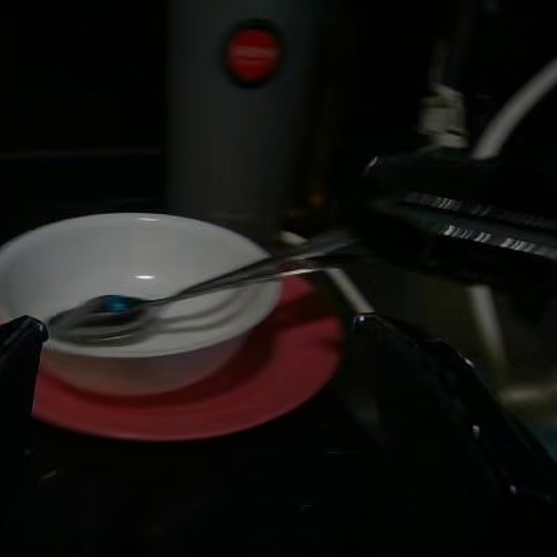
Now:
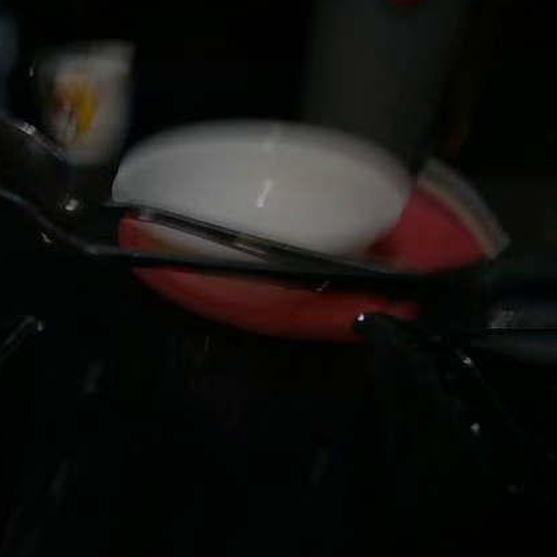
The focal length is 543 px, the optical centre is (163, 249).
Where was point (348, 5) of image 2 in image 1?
[201, 79]
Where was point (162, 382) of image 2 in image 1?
[14, 515]
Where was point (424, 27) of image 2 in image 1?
[273, 97]
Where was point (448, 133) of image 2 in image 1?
[311, 189]
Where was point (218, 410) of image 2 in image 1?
[75, 542]
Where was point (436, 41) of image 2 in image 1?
[286, 110]
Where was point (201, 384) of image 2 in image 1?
[57, 512]
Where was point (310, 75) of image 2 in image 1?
[173, 144]
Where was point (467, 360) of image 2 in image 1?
on the gripper
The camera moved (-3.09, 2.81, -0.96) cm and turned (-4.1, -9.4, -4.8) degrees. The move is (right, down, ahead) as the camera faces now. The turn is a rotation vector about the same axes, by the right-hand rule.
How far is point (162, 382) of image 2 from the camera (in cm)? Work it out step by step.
Same point in image 1: (14, 515)
Lens distortion: small
Without the rotation = (14, 515) rotated by (4.1, 9.4, 4.8) degrees = (91, 452)
Disparity in x = 91 - 162 = -71 px
Pixels from centre = 91 - 163 = -72 px
Depth = (focal length * move right - pixels from centre * move ahead) / disparity = (543 * (-3.09) - (-72) * (-0.96)) / (-71) = (-1677.87 - 69.12) / (-71) = -1746.99 / (-71) = 24.6 cm
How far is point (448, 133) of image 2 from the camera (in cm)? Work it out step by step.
Same point in image 1: (311, 189)
Lens distortion: small
Without the rotation = (311, 189) rotated by (4.1, 9.4, 4.8) degrees = (421, 162)
Disparity in y = 162 - 133 = 29 px
Pixels from centre = 162 - 249 = -87 px
Depth = (focal length * move down - pixels from centre * move ahead) / disparity = (543 * 2.81 - (-87) * (-0.96)) / 29 = (1525.83 - 83.52) / 29 = 1442.31 / 29 = 49.7 cm
